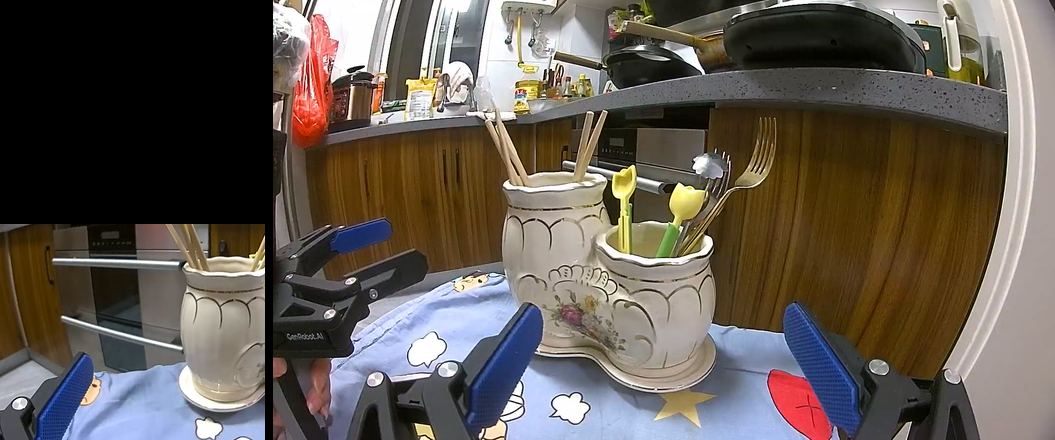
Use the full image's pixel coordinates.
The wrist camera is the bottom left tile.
In this image, the depth of the oven @ column 127, row 283 is roughly 25.7 inches.
The direct distance between the oven @ column 127, row 283 and point column 127, row 300 works out to 1.9 inches.
Seen from the camera, point column 87, row 334 lies at a depth of 34.1 inches.
The distance between the camera and point column 127, row 300 comes out to 26.6 inches.
The distance separating point column 199, row 283 and point column 1, row 293 is roughly 47.6 inches.
Point column 199, row 283 appears at a camera distance of 7.2 inches.
Of the pair point column 93, row 234 and point column 237, row 327, the one farther out is point column 93, row 234.
The estimated distance from point column 93, row 234 to point column 87, row 334 is 14.4 inches.
